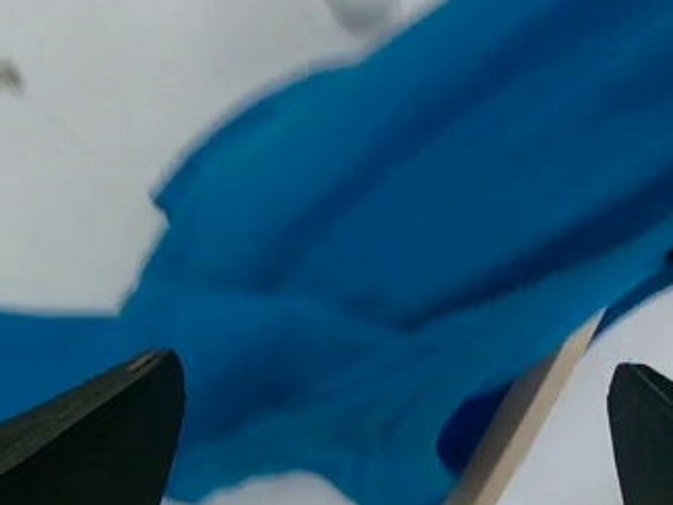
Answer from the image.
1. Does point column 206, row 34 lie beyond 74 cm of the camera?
no
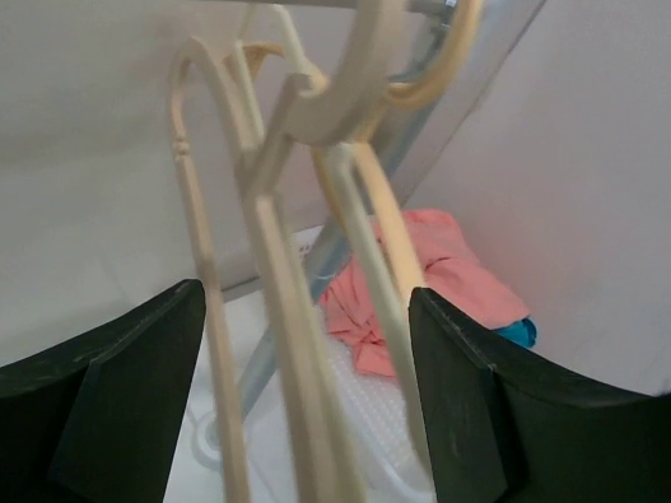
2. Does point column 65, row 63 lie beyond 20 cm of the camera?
yes
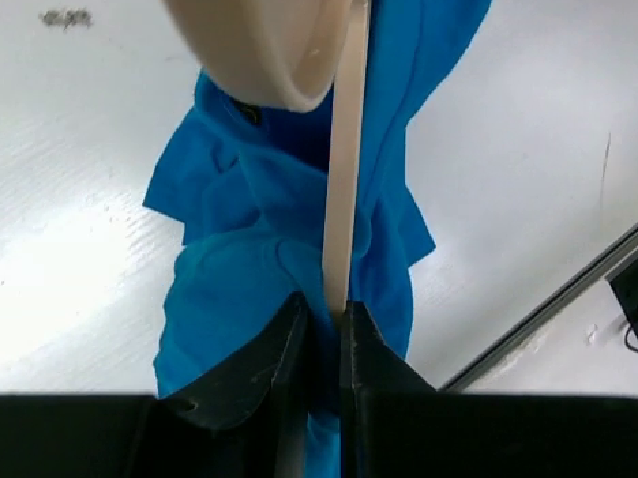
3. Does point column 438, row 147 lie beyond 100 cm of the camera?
no
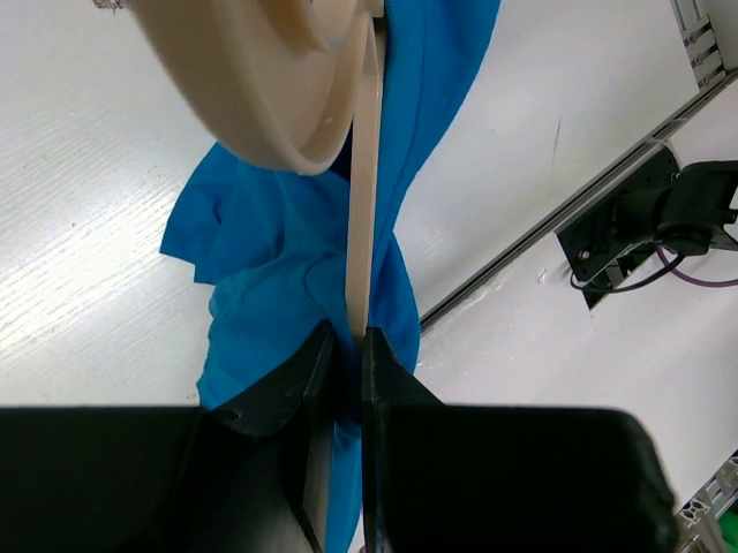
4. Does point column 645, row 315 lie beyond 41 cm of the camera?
yes
